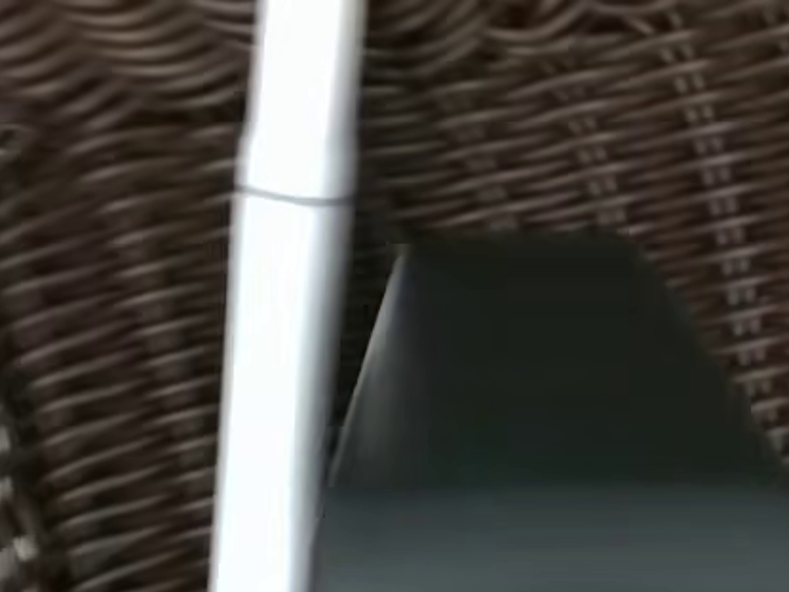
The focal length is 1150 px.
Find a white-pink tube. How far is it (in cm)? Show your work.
Location: (280, 421)
Edge pixels: (221, 395), (329, 404)
Size in pixels = √((329 - 221)² + (404 - 395)²) = 108 px
True size ≈ 1.9 cm
Depth = focal length · true size / size in pixels = 1150 · 1.9 / 108 = 20.2 cm
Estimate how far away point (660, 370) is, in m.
0.101
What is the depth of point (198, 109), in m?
0.221
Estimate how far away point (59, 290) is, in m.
0.227
